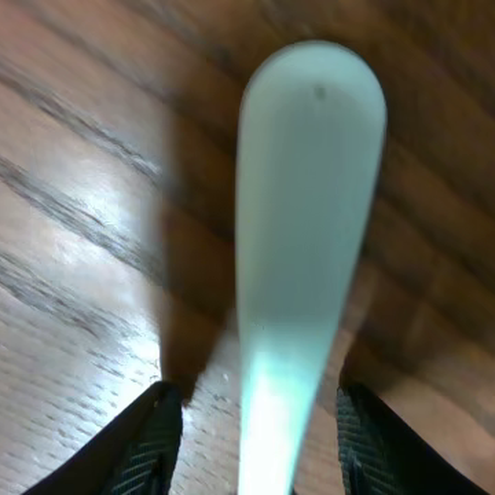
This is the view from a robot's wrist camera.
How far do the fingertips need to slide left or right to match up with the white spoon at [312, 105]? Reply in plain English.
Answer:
Compared with the fingertips, the white spoon sits off to the side by 1.0 cm right.
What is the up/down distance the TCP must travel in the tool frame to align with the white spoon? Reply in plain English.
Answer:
Seen from the wrist camera, the white spoon sits off the gripper axis vertically, at 6.2 cm up.
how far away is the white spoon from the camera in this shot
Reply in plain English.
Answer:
In this image, the depth of the white spoon is roughly 6.7 cm.
